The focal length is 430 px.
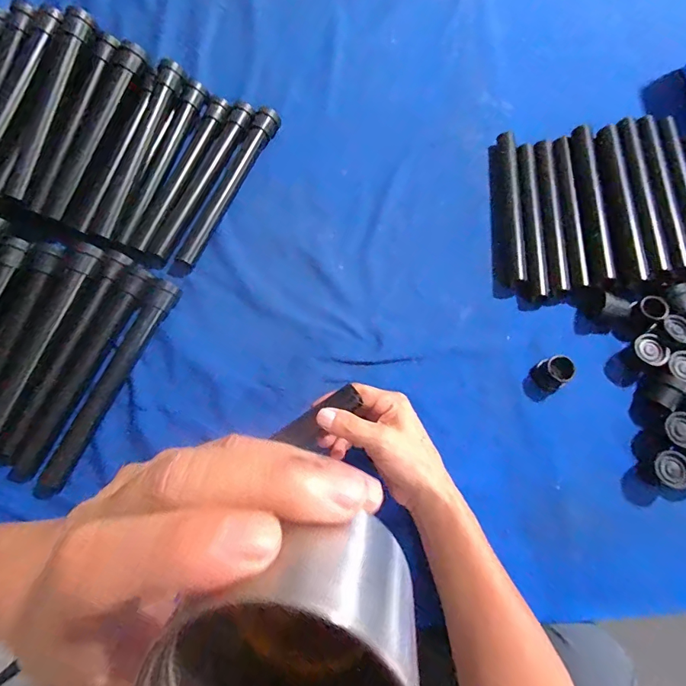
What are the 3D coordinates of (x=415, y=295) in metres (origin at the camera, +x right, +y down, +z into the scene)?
(0.086, -0.057, 0.514)

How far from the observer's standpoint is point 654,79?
62.2 cm

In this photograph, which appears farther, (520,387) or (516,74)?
(516,74)

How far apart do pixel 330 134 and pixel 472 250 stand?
9.99 inches

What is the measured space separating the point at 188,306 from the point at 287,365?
0.137 metres

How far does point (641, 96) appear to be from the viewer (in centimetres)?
60.1

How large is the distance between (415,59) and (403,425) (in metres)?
0.532

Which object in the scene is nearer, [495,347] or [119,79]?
[495,347]

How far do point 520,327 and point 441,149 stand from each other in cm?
26.2

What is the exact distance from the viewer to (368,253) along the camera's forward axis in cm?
52.9

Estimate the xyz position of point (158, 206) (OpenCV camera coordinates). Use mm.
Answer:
(-233, -171, 541)

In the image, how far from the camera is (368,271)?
52.2 cm

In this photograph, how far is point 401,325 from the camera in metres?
0.503

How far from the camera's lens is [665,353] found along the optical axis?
45.6 centimetres

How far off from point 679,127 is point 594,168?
112 millimetres

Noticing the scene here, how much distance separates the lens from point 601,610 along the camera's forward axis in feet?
1.325

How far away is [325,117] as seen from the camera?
599 mm

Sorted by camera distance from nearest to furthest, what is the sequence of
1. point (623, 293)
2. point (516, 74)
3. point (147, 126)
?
point (623, 293)
point (147, 126)
point (516, 74)

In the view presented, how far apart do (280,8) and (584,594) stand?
0.868m

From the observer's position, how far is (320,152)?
58.1 centimetres

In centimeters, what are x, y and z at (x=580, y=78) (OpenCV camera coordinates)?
(34.1, -37.9, 61.6)

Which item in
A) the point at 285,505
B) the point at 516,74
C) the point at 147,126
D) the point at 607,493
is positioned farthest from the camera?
the point at 516,74

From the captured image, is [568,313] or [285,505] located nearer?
[285,505]
